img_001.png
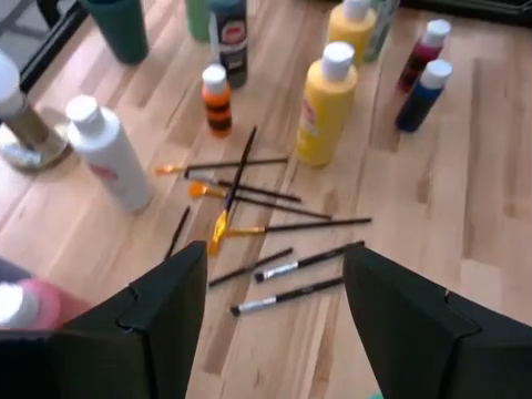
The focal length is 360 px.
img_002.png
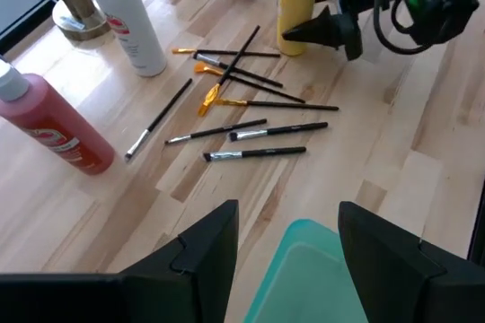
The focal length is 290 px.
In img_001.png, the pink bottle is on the left.
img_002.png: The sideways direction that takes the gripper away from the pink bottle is right.
